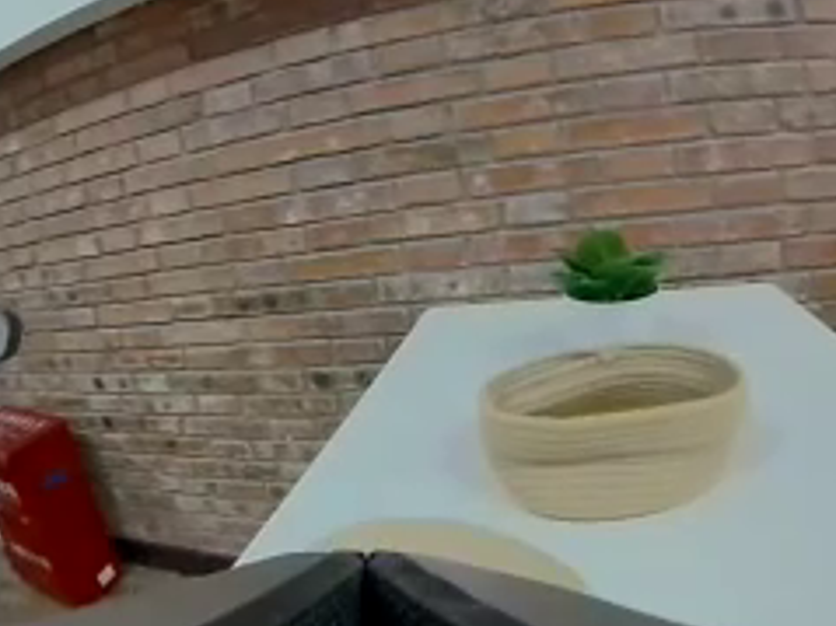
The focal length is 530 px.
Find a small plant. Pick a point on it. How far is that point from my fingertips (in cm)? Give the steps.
Where the fingertips would meet: at (330, 546), depth ≈ 10.7 cm
Small plant: at (606, 271), depth ≈ 55.2 cm
Forward = object depth - fingertip depth = 55.2 - 10.7 = 44.5 cm
Right of the fingertips ≈ 27.5 cm
Down from the fingertips ≈ -8.3 cm
Distance = sqrt(forward^2 + right^2 + down^2) = sqrt(44.5^2 + 27.5^2 + (-8.3)^2) = 53.0 cm
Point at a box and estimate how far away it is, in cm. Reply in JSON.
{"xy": [613, 424], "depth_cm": 35.1}
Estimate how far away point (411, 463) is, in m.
0.503
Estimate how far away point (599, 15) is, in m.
0.778
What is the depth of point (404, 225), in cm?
97.2
